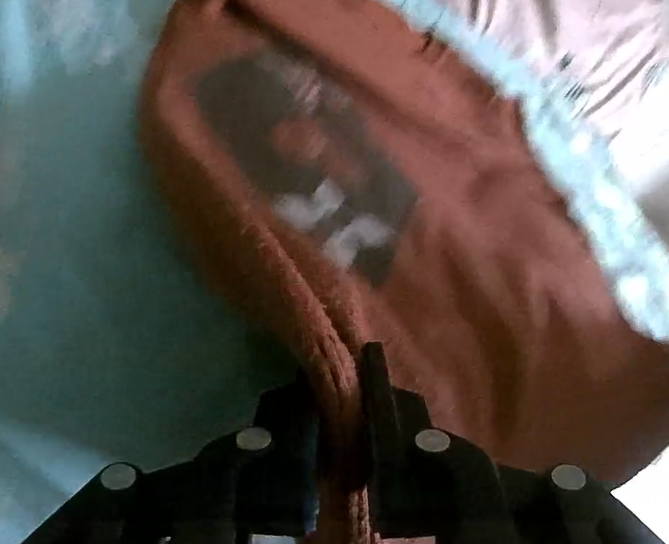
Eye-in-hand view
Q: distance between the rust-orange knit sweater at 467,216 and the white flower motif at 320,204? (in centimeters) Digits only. 16.1
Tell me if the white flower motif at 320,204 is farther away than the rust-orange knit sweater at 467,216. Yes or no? No.
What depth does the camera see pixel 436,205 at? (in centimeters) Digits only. 30.9
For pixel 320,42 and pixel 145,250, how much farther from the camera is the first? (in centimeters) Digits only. 17.0
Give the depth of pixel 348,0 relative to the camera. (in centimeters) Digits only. 43.5
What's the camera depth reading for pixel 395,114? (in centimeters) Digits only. 36.0
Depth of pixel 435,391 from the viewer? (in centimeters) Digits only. 20.2
